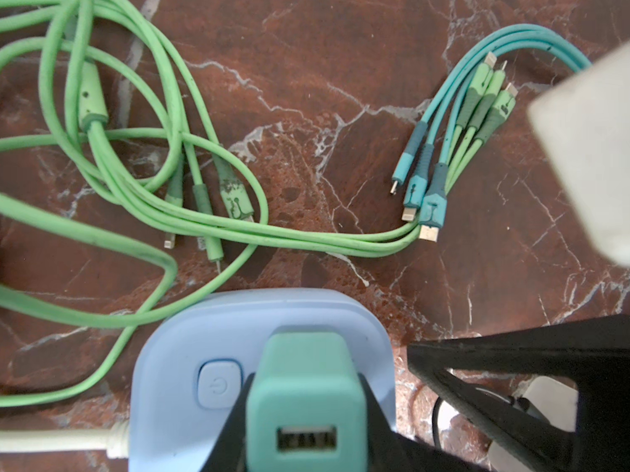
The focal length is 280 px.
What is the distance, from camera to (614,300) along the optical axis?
17.6 cm

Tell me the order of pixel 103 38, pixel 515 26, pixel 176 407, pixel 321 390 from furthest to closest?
1. pixel 515 26
2. pixel 103 38
3. pixel 176 407
4. pixel 321 390

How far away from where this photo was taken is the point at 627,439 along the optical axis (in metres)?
0.09

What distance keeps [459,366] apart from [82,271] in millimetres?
161

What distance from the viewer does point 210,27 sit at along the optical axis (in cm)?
12.8

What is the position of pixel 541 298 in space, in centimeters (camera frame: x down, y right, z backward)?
(3.3, 13.0, -16.5)

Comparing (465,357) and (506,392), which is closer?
(465,357)

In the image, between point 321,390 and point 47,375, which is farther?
point 47,375

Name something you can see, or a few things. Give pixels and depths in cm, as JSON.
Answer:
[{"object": "power button", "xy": [220, 384], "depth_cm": 10.1}, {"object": "marbled tabletop", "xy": [324, 66], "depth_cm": 13.8}, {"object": "pale-blue socket", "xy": [179, 328], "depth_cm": 9.9}, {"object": "teal plug", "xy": [302, 354], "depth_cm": 7.7}]

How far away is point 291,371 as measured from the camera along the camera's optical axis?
68mm

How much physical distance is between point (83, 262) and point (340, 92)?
5.40 inches

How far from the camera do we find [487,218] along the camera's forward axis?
0.516 ft

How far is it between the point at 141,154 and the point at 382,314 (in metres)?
0.13

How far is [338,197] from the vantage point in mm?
141

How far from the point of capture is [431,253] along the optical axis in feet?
0.49

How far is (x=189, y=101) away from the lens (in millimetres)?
126

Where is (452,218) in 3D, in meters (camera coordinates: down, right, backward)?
(-0.009, 0.074, -0.153)

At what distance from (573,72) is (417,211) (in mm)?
131
